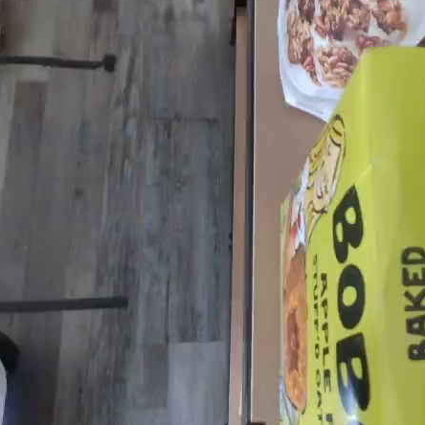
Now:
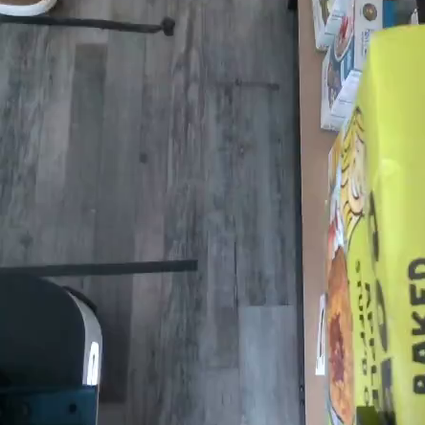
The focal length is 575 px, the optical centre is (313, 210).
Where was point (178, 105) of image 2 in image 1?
[116, 141]
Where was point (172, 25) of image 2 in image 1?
[113, 61]
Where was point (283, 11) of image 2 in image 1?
[226, 47]
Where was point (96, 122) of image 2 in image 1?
[32, 158]
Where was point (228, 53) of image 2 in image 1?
[168, 88]
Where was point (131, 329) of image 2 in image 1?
[59, 367]
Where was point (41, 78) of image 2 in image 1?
out of view
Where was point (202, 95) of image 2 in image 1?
[140, 130]
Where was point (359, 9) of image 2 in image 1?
hidden
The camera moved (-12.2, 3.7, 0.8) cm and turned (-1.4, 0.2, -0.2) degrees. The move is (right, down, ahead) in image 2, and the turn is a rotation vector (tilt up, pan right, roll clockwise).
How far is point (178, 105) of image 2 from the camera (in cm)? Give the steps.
Same point in image 1: (116, 141)
Lens distortion: small
With the camera's turn undone = (116, 141) rotated by (1.4, -0.2, 0.2) degrees = (113, 126)
Shift in x = 113 - 178 = -65 px
Pixels from centre = 113 - 313 = -200 px
Depth = (focal length * move right - pixels from centre * move ahead) / shift = (575 * (-12.2) - (-200) * 0.8) / (-65) = (-7015 - (-160)) / (-65) = -6855 / (-65) = 105.5 cm
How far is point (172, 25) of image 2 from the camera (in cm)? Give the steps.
Same point in image 1: (113, 61)
Lens distortion: small
With the camera's turn undone = (113, 61) rotated by (1.4, -0.2, 0.2) degrees = (110, 45)
Shift in x = 110 - 172 = -62 px
Pixels from centre = 110 - 313 = -203 px
Depth = (focal length * move right - pixels from centre * move ahead) / shift = (575 * (-12.2) - (-203) * 0.8) / (-62) = (-7015 - (-162.4)) / (-62) = -6852.6 / (-62) = 110.5 cm
